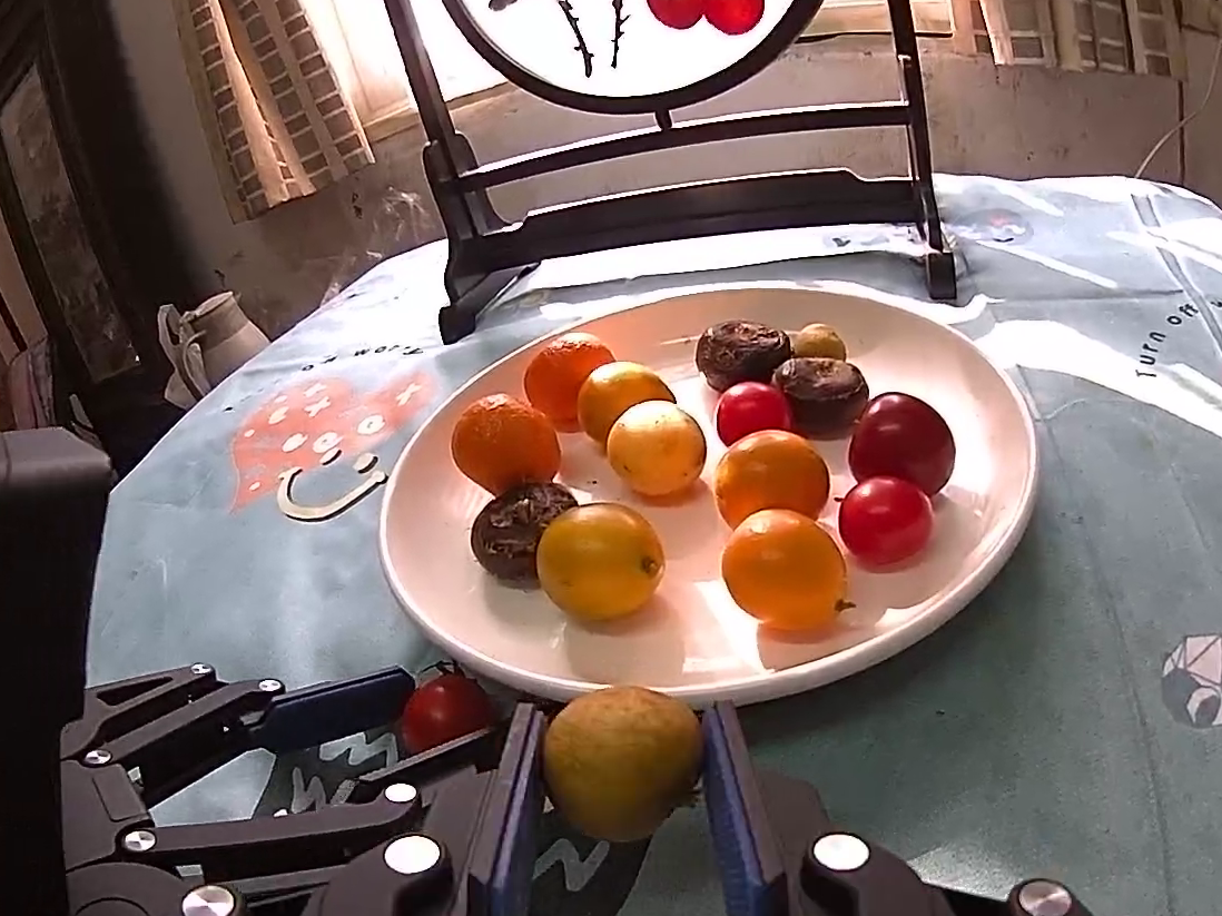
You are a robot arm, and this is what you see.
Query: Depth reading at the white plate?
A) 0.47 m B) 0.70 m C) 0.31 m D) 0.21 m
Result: D)
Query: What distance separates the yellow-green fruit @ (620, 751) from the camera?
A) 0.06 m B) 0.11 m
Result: B)
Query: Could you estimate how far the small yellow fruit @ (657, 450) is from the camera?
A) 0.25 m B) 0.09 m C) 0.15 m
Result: A)
